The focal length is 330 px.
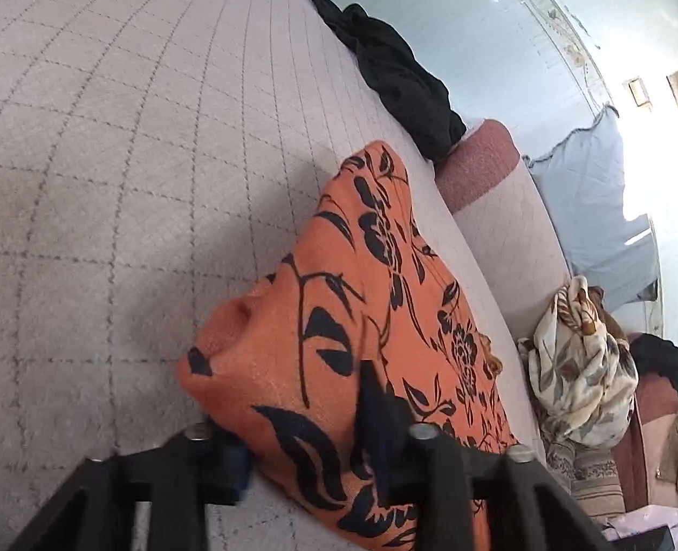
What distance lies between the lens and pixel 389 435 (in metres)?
0.08

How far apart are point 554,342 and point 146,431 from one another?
84.1cm

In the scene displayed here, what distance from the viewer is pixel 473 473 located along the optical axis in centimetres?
6.8

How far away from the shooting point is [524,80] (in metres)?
0.71

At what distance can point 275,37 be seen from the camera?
30.6 centimetres

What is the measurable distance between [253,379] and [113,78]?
16.6cm

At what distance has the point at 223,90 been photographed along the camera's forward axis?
0.19m

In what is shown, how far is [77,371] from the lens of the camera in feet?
0.25

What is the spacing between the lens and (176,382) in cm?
10.3

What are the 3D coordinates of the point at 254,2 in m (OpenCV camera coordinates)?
(-0.099, -0.362, 0.314)

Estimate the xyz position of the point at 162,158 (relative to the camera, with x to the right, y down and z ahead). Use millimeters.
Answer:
(-81, -56, 132)

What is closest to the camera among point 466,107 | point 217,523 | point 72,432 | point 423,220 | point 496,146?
point 72,432

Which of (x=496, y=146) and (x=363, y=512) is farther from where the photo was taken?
(x=496, y=146)

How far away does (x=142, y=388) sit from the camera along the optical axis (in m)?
0.09

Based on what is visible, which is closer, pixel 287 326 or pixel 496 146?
pixel 287 326

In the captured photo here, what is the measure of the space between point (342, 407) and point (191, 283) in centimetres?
7.6

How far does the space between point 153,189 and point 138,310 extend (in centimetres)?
5.5

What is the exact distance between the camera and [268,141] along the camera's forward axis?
0.21m

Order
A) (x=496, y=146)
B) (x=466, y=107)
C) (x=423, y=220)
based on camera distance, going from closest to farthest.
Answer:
(x=423, y=220) < (x=496, y=146) < (x=466, y=107)

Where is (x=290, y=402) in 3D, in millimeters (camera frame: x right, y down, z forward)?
(-13, 35, 87)

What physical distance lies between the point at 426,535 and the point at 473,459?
0.103ft

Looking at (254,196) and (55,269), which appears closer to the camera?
(55,269)

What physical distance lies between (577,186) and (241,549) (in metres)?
0.99
